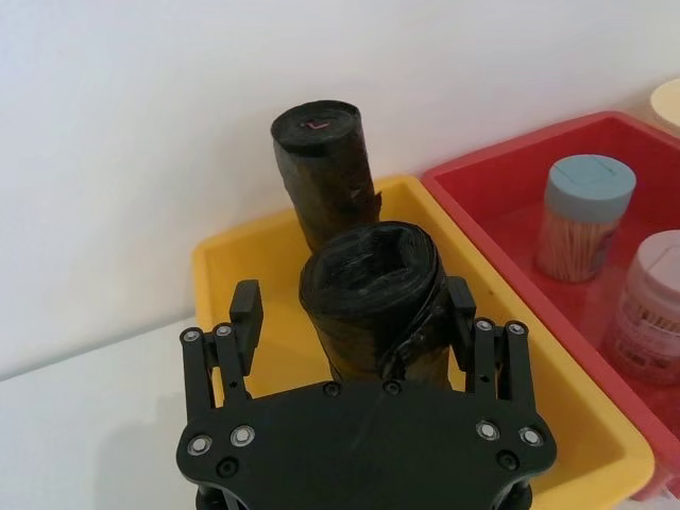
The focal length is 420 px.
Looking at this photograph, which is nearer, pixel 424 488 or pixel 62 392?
pixel 424 488

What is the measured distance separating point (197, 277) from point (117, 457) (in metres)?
0.13

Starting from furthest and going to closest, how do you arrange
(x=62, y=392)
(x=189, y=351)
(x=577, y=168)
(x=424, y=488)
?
(x=62, y=392), (x=577, y=168), (x=189, y=351), (x=424, y=488)

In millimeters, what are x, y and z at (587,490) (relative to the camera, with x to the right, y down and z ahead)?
(91, 89, 153)

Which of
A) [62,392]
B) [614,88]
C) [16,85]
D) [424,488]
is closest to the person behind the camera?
[424,488]

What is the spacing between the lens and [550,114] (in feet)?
1.18

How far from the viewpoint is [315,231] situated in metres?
0.23

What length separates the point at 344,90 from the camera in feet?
0.96

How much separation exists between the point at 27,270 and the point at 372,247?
26.7 centimetres

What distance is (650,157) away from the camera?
30.9cm

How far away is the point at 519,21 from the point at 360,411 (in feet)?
1.04

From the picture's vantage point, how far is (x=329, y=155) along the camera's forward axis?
0.20 metres

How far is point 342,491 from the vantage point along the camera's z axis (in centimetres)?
9.1

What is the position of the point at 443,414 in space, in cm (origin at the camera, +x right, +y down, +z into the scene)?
(2.6, 4.3, 10.8)

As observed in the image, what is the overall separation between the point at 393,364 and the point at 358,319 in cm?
2.1

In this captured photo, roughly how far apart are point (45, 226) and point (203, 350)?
20.5cm

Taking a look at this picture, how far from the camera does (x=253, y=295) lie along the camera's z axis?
6.47 inches

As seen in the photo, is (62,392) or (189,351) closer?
(189,351)

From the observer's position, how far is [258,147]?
0.29 metres

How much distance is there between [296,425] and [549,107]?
0.35 metres

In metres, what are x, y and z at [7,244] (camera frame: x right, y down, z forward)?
(-0.221, -0.003, 0.274)

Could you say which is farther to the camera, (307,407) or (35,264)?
(35,264)

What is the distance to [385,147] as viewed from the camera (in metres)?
0.33
